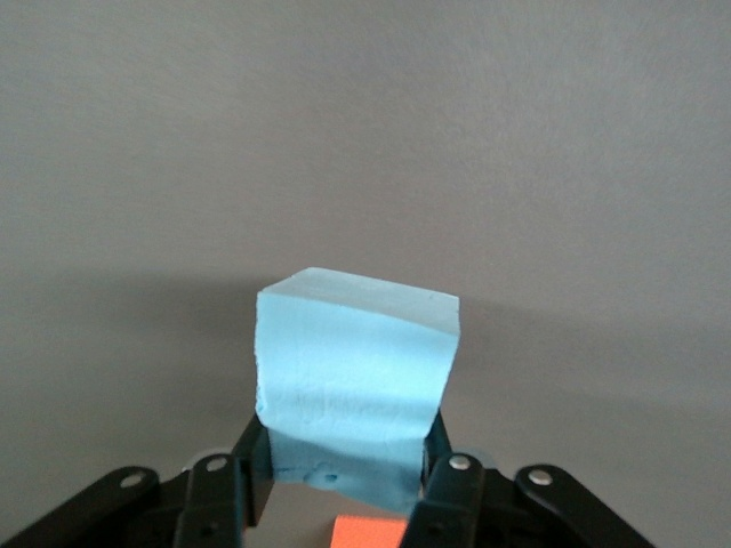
| depth at the spot at (x=207, y=399) | 29.4 cm |
| depth at the spot at (x=395, y=38) | 24.8 cm |
| depth at the spot at (x=639, y=247) | 26.3 cm |
| depth at the spot at (x=618, y=425) | 28.4 cm |
